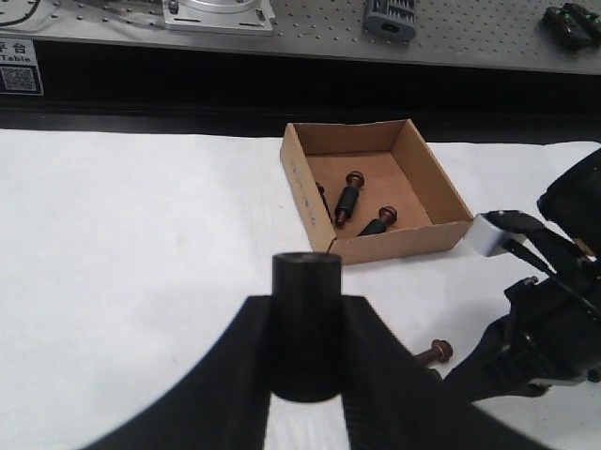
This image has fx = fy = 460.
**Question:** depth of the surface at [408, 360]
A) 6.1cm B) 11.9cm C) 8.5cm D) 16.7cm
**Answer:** C)

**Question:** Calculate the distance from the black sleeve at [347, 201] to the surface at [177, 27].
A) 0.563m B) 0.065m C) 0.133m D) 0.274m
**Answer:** D)

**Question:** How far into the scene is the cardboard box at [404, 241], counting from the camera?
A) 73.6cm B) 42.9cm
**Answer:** B)

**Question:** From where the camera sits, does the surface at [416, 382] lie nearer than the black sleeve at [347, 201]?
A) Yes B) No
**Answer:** A)

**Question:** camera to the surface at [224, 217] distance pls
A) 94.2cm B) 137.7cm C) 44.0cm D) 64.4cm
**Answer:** C)

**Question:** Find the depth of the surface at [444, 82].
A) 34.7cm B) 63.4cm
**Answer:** B)

